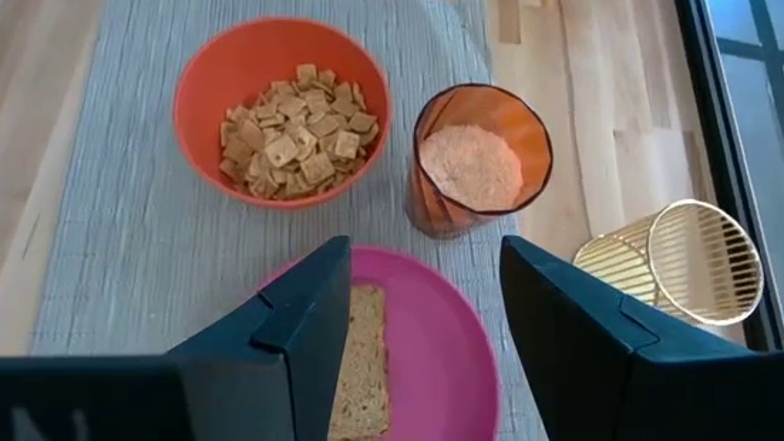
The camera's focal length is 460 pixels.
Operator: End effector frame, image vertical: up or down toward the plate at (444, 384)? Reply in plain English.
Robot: Down, as the camera sees it.
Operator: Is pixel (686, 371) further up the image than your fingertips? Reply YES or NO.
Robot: NO.
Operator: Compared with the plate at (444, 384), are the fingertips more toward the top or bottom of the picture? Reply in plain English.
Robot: The fingertips are closer to the top edge than the plate at (444, 384).
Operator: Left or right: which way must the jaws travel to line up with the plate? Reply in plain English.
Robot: The answer is right.
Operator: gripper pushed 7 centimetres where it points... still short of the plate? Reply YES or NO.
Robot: YES
